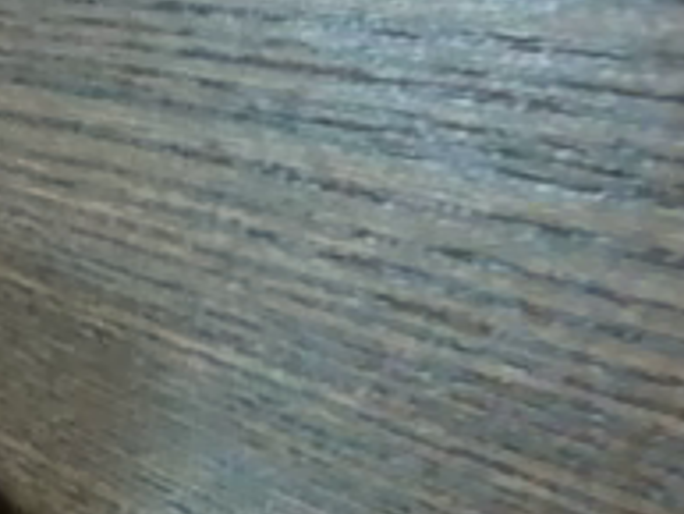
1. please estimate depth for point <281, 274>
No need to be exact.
roughly 0.08 m
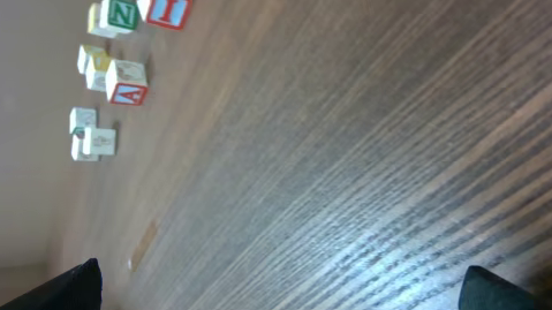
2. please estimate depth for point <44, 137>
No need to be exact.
roughly 0.68 m
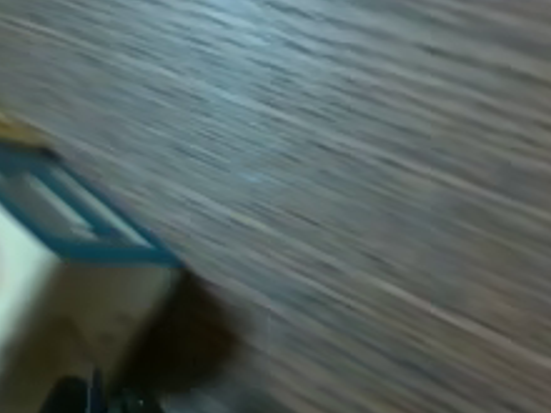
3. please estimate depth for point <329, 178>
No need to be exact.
roughly 0.11 m
